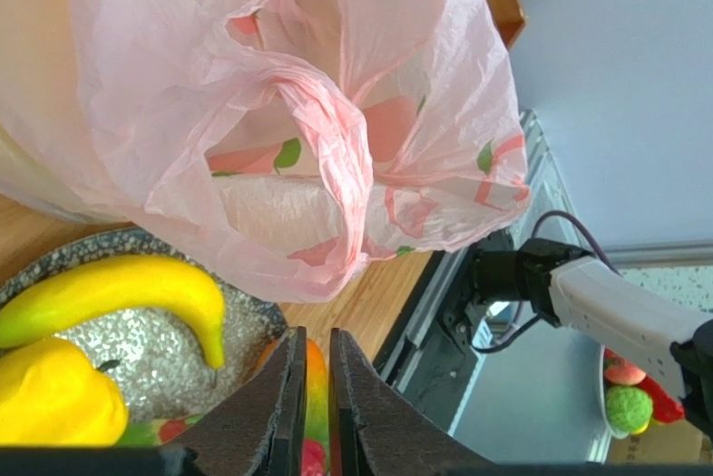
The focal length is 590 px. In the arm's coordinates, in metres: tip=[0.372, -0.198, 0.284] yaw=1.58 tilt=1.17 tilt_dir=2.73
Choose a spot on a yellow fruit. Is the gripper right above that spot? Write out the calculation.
Yellow fruit: at (38, 401)
Spot straight below the gripper: (13, 340)
Error right in the picture: about 0.003 m
Error up in the picture: about -0.030 m
Picture right, in the arm's axes = (cos(yaw), sin(yaw)) = (cos(1.58), sin(1.58)) = (-0.009, 1.000)
Picture up, in the arm's axes = (-sin(yaw), cos(yaw)) = (-1.000, -0.009)
Move = error right * picture right + error up * picture up = 0.003 * (-0.009, 1.000) + (-0.030) * (-1.000, -0.009) = (0.030, 0.003) m
Goal = tip + move = (0.372, -0.198) + (0.030, 0.003) = (0.402, -0.195) m
Distance to move = sqrt(0.030^2 + 0.003^2) = 0.030 m
Lined up (within 0.02 m)? 0.030 >= 0.02, so no
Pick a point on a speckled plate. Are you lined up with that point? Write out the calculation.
Speckled plate: at (141, 347)
Spot straight below the gripper: (13, 340)
Error right in the picture: about 0.092 m
Error up in the picture: about -0.004 m
Picture right, in the arm's axes = (cos(yaw), sin(yaw)) = (cos(1.58), sin(1.58)) = (-0.009, 1.000)
Picture up, in the arm's axes = (-sin(yaw), cos(yaw)) = (-1.000, -0.009)
Move = error right * picture right + error up * picture up = 0.092 * (-0.009, 1.000) + (-0.004) * (-1.000, -0.009) = (0.003, 0.092) m
Goal = tip + move = (0.372, -0.198) + (0.003, 0.092) = (0.375, -0.106) m
Distance to move = sqrt(0.003^2 + 0.092^2) = 0.092 m
Lined up (within 0.02 m)? 0.092 >= 0.02, so no
